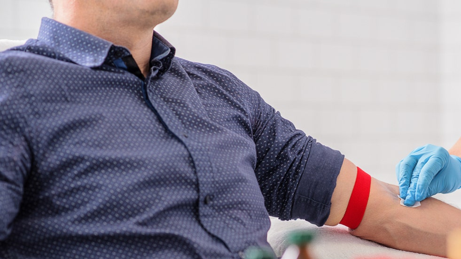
In this image, the depth of the shirt collar at 97,46 is roughly 1.33m.
